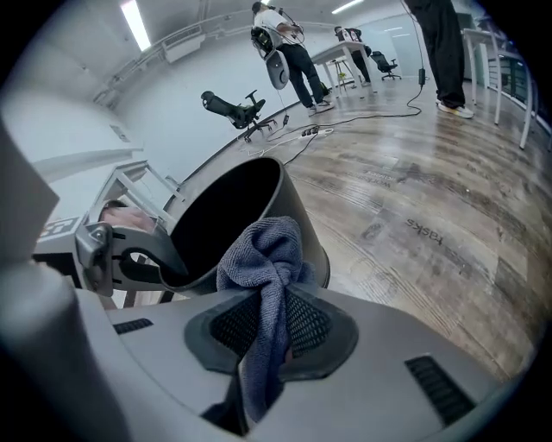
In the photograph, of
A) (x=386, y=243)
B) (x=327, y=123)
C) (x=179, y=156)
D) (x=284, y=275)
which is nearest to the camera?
(x=284, y=275)

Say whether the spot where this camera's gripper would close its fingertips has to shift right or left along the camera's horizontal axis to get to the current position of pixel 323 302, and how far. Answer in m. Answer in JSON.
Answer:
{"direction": "right", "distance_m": 0.036}

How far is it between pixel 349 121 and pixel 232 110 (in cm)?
168.4

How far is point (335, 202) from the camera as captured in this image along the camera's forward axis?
1.274 ft

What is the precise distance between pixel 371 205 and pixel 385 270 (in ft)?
0.602

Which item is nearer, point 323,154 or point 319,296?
point 319,296

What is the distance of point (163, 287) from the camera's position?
0.450ft

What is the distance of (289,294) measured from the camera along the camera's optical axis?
0.291 ft

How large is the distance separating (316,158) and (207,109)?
203.8 cm

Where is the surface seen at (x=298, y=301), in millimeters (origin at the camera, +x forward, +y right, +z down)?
(78, 16, 54)

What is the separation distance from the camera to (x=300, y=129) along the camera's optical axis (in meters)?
1.075

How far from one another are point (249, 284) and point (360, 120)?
115.5 centimetres

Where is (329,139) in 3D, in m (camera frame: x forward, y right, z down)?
(0.696, 0.337, -0.495)

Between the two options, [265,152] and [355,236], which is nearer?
[355,236]

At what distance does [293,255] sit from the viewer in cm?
10.1

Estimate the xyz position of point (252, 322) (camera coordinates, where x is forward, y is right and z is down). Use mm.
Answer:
(83, -16, 77)

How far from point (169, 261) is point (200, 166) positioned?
3545 millimetres

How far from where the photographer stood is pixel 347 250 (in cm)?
28.3

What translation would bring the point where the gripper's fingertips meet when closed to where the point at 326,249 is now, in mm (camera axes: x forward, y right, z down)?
(205, 138, 22)

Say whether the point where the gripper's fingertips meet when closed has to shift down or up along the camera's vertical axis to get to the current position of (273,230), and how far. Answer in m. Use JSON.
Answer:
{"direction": "up", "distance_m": 0.045}

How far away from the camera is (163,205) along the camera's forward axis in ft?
7.074

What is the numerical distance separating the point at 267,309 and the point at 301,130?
1.331 m

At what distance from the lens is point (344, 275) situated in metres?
0.252

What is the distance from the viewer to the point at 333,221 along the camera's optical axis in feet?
1.155

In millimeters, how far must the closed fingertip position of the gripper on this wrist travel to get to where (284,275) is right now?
20

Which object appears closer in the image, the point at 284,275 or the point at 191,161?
the point at 284,275

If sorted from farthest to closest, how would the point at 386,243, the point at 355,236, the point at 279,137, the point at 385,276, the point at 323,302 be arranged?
the point at 279,137
the point at 355,236
the point at 386,243
the point at 385,276
the point at 323,302
